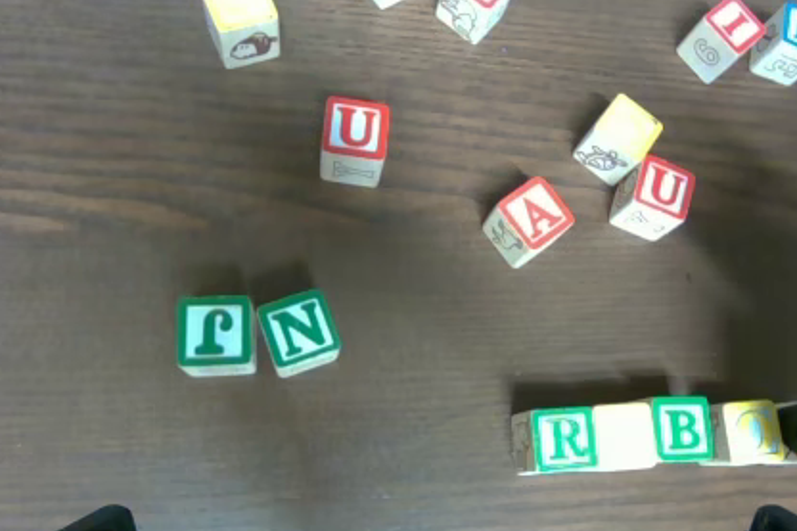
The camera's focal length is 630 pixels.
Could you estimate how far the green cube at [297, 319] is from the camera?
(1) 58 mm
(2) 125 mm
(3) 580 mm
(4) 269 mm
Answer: 4
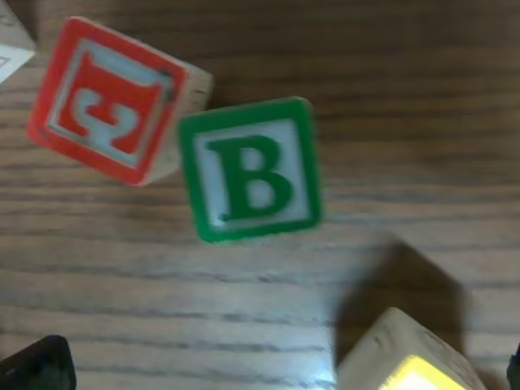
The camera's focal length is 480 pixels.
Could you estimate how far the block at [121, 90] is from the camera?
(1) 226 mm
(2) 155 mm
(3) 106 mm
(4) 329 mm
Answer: 3
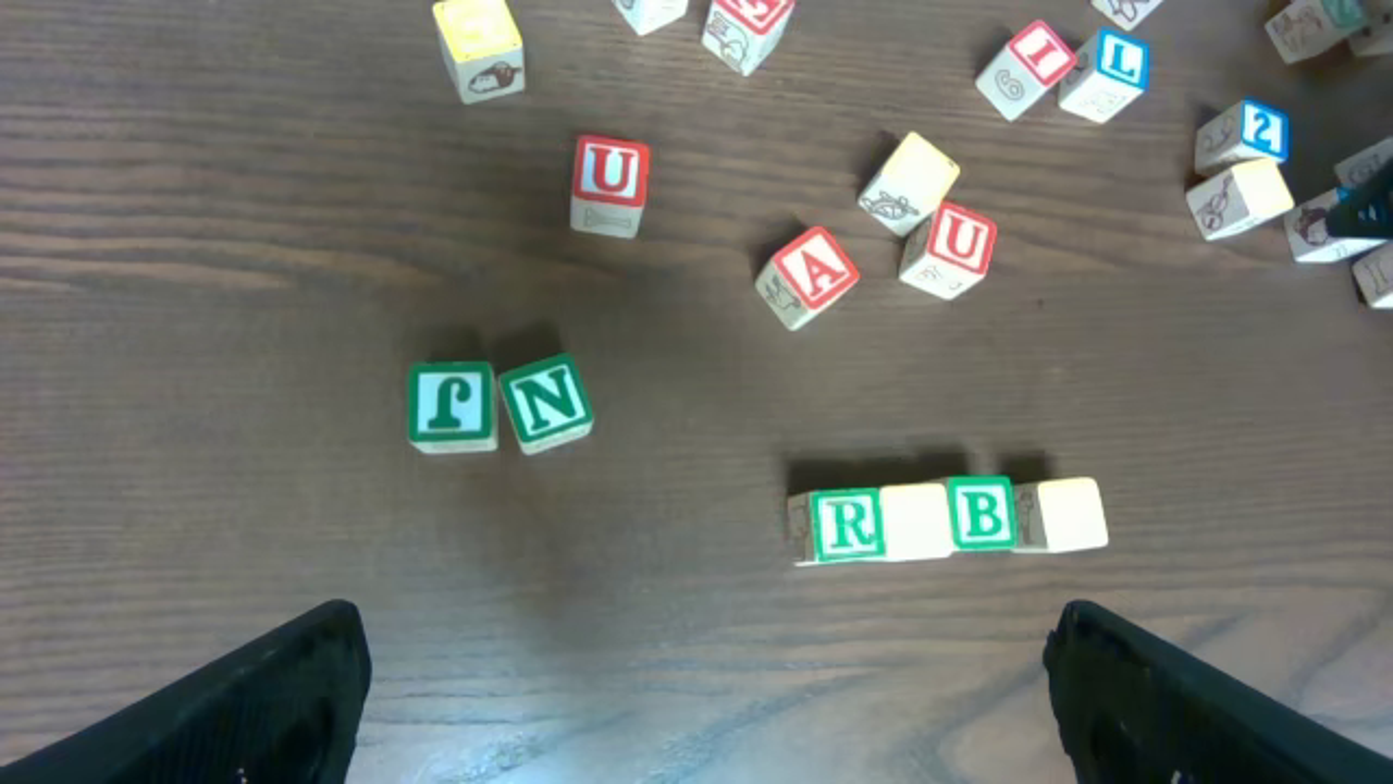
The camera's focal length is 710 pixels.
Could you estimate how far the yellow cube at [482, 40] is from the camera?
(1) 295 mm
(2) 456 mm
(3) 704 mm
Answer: 1
